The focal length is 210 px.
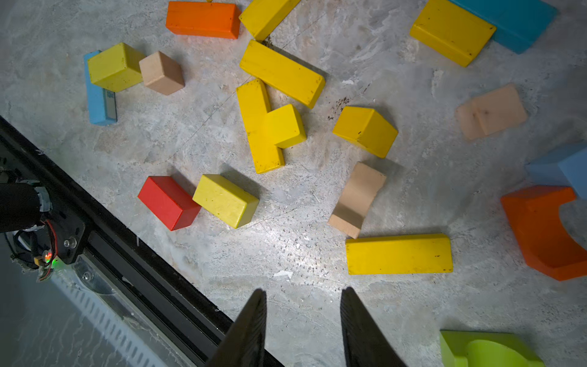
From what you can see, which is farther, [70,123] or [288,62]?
[70,123]

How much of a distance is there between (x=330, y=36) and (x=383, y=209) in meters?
0.174

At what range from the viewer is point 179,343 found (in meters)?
0.258

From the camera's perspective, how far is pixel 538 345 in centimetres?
18.2

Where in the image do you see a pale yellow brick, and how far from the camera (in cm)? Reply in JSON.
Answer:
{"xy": [225, 200], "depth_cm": 21.1}

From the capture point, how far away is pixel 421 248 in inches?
7.37

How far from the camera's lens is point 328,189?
217 millimetres

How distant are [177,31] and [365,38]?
0.711 ft

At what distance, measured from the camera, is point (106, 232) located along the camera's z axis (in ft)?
0.945

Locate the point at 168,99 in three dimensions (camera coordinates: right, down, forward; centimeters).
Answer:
(-15.9, -9.5, 25.5)

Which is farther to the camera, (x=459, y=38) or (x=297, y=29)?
(x=297, y=29)

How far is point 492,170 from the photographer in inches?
7.30

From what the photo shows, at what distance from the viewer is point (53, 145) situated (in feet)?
0.991

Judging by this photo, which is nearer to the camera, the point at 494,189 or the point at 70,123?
the point at 494,189

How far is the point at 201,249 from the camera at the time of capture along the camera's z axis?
252 mm

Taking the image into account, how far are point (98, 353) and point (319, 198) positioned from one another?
36.9 cm

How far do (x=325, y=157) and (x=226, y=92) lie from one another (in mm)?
136

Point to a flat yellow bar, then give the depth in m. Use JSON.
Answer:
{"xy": [399, 254], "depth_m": 0.191}

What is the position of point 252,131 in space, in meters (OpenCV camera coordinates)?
(-0.047, -0.049, 0.218)
